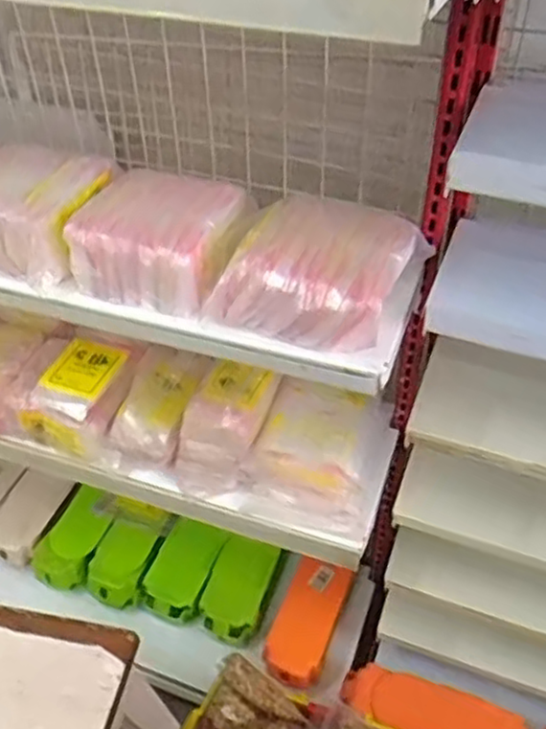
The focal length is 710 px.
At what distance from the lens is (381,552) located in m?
1.454

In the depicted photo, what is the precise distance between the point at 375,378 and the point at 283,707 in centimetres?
65.6

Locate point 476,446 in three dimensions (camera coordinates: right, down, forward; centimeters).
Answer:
(24.8, 10.0, 87.1)

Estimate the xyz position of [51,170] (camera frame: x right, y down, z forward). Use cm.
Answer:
(-27.2, -23.7, 86.3)

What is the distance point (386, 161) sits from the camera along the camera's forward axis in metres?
1.076

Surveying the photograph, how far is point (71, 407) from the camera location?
3.350 ft

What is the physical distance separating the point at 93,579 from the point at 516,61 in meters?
1.156

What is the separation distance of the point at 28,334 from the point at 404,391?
0.626 meters

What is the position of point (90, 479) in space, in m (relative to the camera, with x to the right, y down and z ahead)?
(-0.284, 0.178, 1.114)

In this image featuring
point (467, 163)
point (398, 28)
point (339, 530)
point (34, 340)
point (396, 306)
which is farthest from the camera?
point (34, 340)

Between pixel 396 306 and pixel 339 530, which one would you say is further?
pixel 339 530

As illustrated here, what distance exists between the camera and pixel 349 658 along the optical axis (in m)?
1.410

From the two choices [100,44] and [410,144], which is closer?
[100,44]

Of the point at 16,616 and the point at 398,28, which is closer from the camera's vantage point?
the point at 398,28

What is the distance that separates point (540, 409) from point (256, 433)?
0.368 m

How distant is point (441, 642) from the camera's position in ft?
4.051

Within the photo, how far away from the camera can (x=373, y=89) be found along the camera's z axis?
96.3cm

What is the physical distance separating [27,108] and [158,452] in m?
0.538

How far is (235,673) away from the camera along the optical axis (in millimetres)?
1140

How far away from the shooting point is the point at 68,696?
813 mm

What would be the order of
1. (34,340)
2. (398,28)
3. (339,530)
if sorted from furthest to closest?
1. (34,340)
2. (339,530)
3. (398,28)

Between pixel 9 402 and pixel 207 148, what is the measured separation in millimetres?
477

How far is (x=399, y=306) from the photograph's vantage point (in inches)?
31.96
